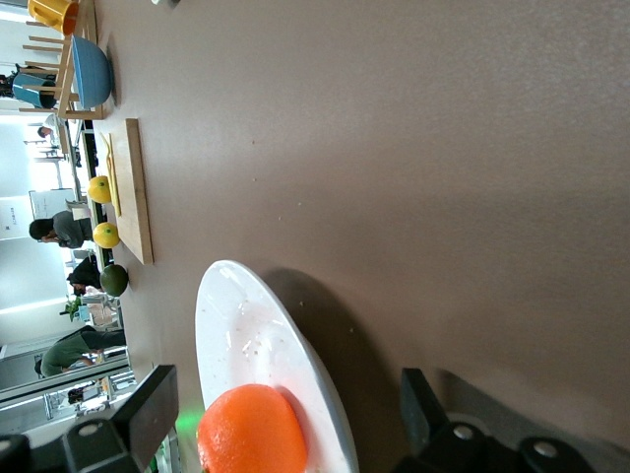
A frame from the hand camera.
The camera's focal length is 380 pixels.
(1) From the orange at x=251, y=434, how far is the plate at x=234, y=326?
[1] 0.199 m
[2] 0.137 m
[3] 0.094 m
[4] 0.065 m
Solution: 3
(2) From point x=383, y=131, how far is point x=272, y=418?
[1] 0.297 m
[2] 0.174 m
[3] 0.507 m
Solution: 2
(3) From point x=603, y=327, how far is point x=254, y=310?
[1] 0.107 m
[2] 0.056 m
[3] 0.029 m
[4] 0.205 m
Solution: 4
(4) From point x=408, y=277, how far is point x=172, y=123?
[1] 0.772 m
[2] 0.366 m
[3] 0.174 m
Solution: 2
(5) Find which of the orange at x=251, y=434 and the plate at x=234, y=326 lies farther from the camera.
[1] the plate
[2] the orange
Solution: 1
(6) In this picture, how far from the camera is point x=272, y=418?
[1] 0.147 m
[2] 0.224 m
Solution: 2
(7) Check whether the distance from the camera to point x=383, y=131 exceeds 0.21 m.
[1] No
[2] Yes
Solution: 1
